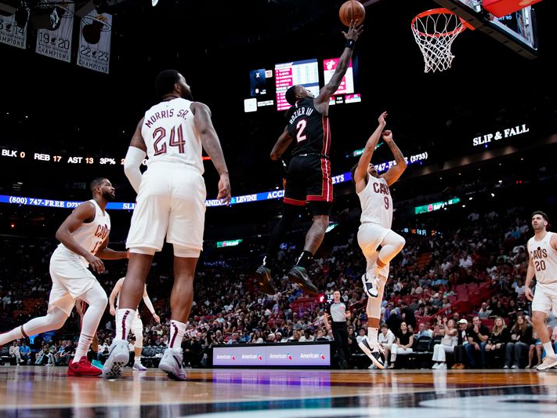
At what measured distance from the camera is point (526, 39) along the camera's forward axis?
9.56 metres

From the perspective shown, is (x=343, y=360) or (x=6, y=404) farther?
(x=343, y=360)

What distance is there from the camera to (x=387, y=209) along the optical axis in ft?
22.9

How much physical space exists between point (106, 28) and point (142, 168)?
10201 mm

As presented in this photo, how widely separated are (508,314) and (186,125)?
11312 millimetres

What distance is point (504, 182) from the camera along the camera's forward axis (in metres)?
23.9

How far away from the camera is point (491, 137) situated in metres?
23.0

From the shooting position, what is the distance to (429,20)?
62.3 ft

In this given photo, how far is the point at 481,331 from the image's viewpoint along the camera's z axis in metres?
11.4

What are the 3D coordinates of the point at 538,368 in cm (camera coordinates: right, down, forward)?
(340, 209, 737)

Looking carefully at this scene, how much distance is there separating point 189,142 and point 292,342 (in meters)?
9.59

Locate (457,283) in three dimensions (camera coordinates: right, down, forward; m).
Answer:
(5.98, 2.49, 18.93)

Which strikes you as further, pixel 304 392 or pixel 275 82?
pixel 275 82

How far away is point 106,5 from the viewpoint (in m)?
17.6

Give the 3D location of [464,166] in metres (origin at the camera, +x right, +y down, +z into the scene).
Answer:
(8.09, -1.84, 24.63)

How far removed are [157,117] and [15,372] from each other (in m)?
3.81

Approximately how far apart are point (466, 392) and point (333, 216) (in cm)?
2882

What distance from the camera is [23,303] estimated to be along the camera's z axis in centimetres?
2921

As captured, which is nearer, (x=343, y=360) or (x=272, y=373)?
(x=272, y=373)

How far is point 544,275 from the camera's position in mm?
7337

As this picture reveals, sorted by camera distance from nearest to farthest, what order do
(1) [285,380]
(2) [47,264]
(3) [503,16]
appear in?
(1) [285,380] < (3) [503,16] < (2) [47,264]

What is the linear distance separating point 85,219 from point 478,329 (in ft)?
28.4

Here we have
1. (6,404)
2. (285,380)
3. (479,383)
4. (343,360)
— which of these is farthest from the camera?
(343,360)
